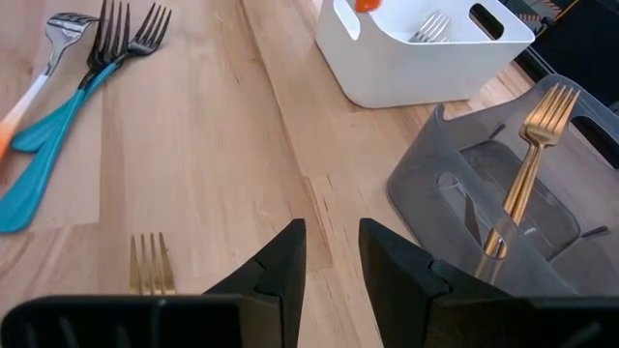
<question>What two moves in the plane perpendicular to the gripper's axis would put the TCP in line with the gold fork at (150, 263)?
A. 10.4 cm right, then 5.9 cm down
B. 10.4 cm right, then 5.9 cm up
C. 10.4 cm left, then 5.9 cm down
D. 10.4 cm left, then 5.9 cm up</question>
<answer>C. 10.4 cm left, then 5.9 cm down</answer>
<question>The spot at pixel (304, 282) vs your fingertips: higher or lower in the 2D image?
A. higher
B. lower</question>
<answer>B. lower</answer>
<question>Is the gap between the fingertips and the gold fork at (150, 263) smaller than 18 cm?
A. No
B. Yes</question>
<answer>B. Yes</answer>
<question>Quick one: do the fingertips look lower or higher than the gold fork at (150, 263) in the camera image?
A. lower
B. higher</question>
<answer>B. higher</answer>
